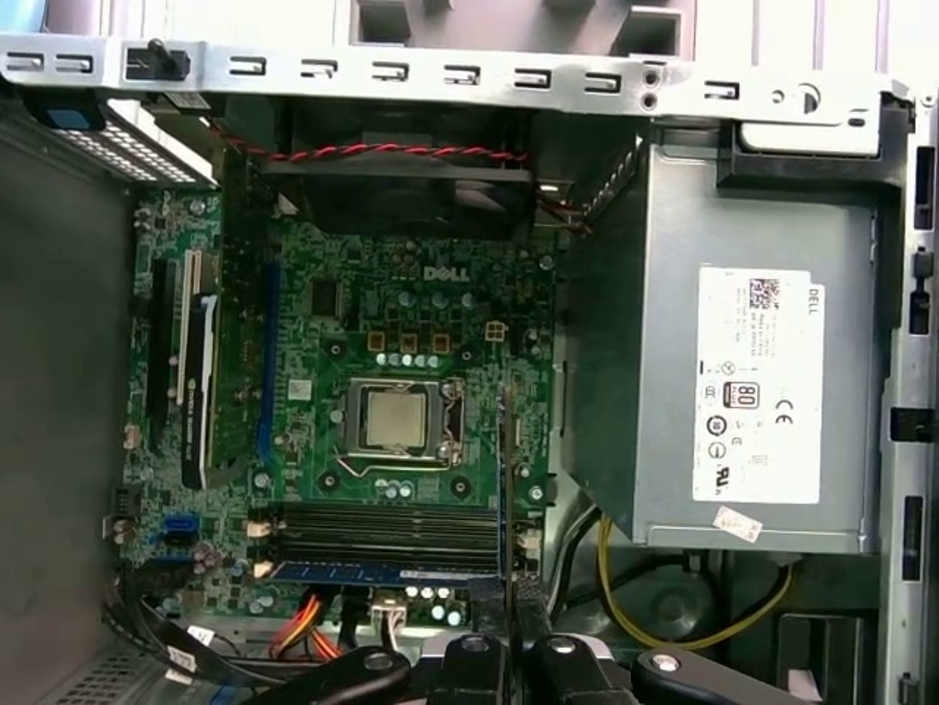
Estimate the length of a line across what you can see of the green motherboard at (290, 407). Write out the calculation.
True size ≈ 24.1 cm
Edges: (129, 396), (549, 427)
Size in pixels = √((549 − 129)² + (427 − 396)²) = 421 px
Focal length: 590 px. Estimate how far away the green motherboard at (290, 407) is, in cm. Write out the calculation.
Distance = focal length × true size ÷ size in pixels = 590 × 24.1 ÷ 421 = 33.8 cm
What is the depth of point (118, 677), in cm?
29.6
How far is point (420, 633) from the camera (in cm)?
33.0
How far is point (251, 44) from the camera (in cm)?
17.7
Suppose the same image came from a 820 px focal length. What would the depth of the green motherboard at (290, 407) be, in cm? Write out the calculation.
Distance = focal length × true size ÷ size in pixels = 820 × 24.1 ÷ 421 = 46.9 cm
